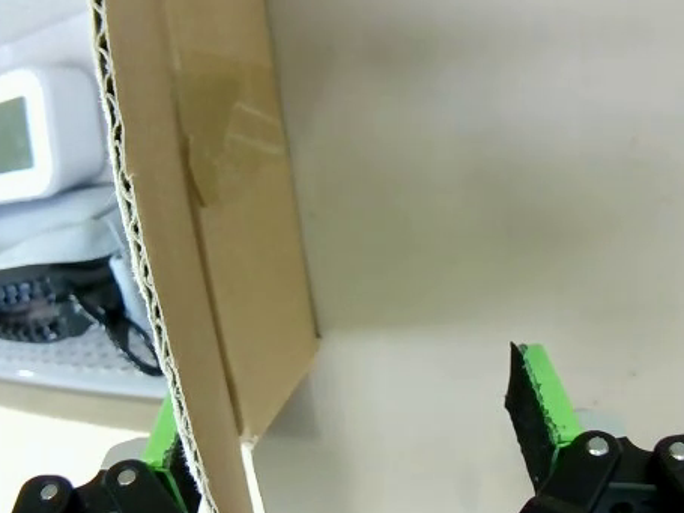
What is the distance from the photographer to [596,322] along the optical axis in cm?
26.5

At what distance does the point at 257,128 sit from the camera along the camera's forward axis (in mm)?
241

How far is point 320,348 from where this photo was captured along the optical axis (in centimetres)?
31.0

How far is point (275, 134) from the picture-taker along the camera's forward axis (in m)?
0.264

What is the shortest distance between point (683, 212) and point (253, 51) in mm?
224

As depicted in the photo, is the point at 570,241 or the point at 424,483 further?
the point at 424,483

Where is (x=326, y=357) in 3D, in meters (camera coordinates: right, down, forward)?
(-0.009, 0.058, 0.310)

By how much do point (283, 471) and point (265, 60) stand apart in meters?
0.254

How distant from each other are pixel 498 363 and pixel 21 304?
0.245 metres

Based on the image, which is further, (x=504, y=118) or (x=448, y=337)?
(x=448, y=337)

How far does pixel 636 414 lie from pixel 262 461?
236 mm

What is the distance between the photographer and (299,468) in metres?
0.339

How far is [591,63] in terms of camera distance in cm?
23.2

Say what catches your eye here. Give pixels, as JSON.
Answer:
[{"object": "grey pouch", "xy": [6, 247]}]

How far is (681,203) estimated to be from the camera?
0.779ft

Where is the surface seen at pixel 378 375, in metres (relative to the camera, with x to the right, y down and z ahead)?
(0.020, 0.067, 0.305)

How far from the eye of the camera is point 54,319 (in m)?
0.231
